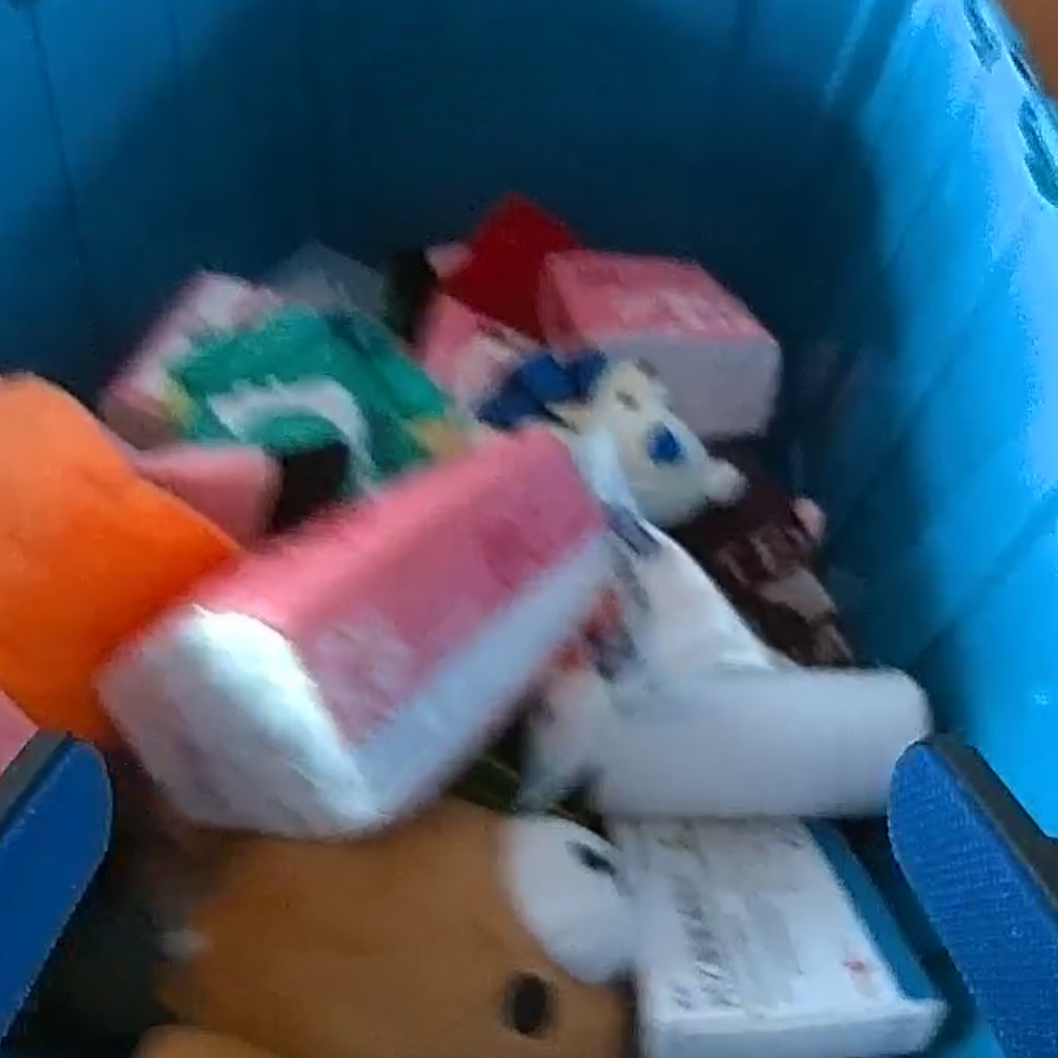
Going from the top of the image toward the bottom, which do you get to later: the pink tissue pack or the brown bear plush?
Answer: the brown bear plush
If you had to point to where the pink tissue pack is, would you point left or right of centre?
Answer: left
